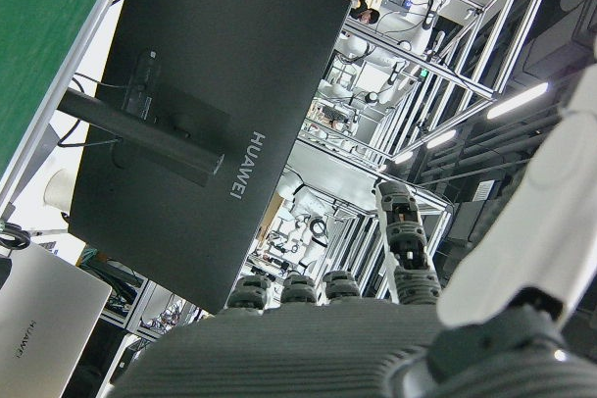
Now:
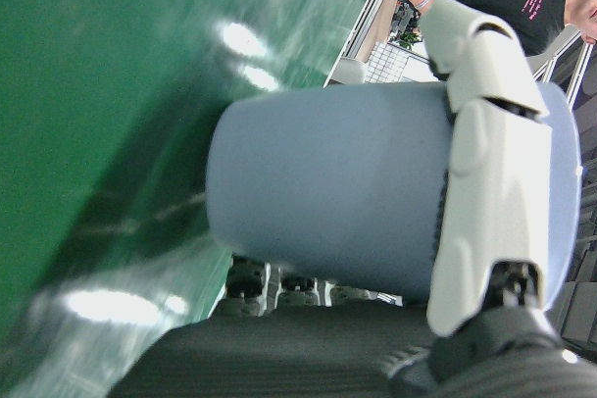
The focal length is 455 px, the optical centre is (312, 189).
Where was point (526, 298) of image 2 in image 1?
on the gripper
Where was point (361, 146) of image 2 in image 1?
out of view
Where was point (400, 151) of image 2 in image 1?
out of view
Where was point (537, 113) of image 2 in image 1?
out of view
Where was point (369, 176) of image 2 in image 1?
out of view
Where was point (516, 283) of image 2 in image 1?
on the gripper
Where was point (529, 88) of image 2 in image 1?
out of view
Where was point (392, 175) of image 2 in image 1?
out of view
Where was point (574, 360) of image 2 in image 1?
on the gripper
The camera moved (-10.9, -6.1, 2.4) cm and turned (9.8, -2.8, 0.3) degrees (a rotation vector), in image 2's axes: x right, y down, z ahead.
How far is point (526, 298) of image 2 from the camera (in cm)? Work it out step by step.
Match in image 1: it moves with the camera, so can't triangulate
Depth by eye ≈ 7.7 cm
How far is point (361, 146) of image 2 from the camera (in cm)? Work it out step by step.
Match in image 1: out of view, so can't triangulate
Depth by eye ≈ 10.8 cm
